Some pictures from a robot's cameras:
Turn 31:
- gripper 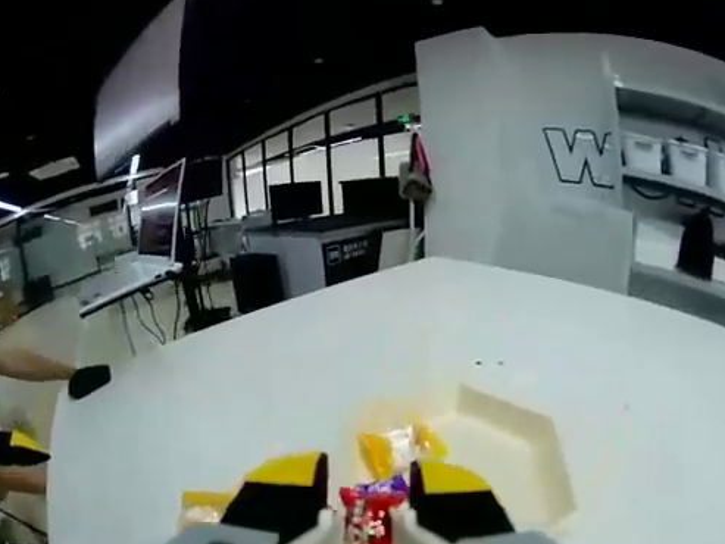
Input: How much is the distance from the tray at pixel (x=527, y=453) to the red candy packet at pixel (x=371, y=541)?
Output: Approximately 0.174 meters.
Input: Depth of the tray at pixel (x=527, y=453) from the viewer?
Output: Approximately 0.226 meters.
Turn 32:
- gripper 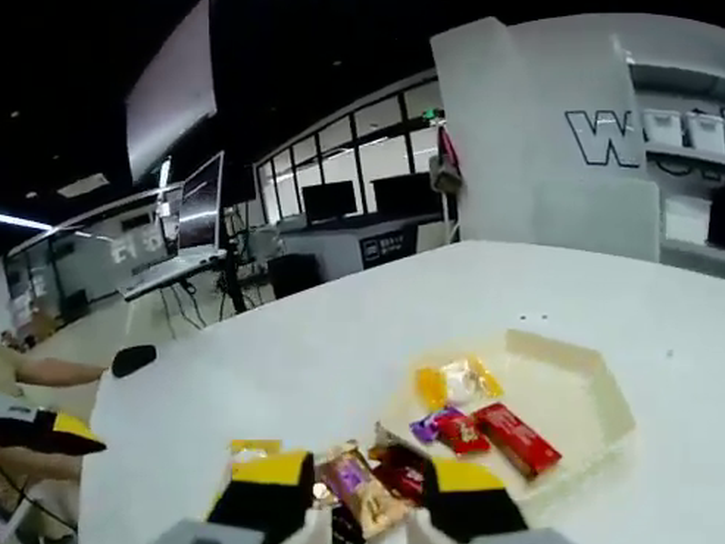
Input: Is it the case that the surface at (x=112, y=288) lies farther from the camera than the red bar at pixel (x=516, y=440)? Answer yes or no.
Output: Yes.
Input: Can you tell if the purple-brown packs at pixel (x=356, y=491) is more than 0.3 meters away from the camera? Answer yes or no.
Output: No.
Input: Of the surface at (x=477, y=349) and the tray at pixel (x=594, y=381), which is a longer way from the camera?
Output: The surface at (x=477, y=349).
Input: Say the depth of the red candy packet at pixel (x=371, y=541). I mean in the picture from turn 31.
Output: Approximately 0.147 meters.
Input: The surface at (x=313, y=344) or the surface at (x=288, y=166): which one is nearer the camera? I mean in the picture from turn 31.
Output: The surface at (x=313, y=344).
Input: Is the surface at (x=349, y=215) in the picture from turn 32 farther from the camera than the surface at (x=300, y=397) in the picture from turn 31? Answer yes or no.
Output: Yes.
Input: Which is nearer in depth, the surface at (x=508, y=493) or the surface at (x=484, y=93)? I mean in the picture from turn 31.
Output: The surface at (x=508, y=493).
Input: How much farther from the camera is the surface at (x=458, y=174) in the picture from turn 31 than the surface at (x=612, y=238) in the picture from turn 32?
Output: 0.706 meters.
